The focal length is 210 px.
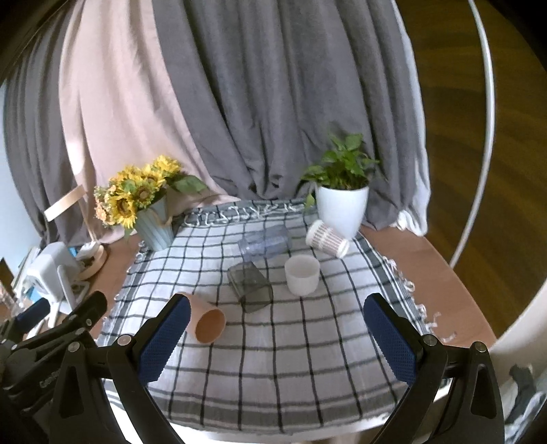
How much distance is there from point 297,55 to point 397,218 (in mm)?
562

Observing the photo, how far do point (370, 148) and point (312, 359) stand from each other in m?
0.525

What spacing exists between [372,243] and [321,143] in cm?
33.1

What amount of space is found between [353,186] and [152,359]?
52.1cm

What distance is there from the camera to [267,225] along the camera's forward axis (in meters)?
0.653

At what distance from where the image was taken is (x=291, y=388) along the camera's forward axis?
26.2 centimetres

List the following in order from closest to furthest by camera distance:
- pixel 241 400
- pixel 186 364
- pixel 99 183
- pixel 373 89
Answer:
pixel 241 400 → pixel 186 364 → pixel 373 89 → pixel 99 183

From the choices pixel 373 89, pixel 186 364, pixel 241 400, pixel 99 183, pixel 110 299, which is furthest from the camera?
pixel 99 183

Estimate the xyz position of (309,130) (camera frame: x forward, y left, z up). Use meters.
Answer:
(0.589, -0.102, 0.320)

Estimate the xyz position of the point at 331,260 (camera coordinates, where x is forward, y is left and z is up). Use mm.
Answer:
(495, -132, -63)

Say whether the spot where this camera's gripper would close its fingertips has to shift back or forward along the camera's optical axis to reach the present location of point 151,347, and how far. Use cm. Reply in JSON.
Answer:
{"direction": "back", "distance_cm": 6.4}

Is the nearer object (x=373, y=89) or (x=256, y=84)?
(x=373, y=89)

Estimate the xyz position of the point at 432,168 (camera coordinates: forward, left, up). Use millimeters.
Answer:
(441, -430, 181)

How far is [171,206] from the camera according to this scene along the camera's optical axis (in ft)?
2.112

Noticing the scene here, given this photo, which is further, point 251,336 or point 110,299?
point 110,299

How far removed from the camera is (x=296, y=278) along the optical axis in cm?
38.0

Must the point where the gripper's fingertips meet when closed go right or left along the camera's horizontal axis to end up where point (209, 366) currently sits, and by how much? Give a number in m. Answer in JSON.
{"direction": "left", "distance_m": 0.118}

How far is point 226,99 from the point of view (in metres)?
0.479

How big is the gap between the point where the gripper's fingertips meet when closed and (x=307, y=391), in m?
0.244

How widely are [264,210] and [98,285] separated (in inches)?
24.22

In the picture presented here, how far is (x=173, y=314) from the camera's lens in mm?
87

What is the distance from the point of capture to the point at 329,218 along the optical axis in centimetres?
52.0

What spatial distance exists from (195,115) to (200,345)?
23.26 inches

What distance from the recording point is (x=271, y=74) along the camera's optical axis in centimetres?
42.0

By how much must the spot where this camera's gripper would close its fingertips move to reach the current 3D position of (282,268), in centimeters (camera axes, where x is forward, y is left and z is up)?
(36.2, -1.2, -4.3)

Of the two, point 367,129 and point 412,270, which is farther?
point 367,129

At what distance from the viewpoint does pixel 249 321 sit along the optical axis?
1.239ft
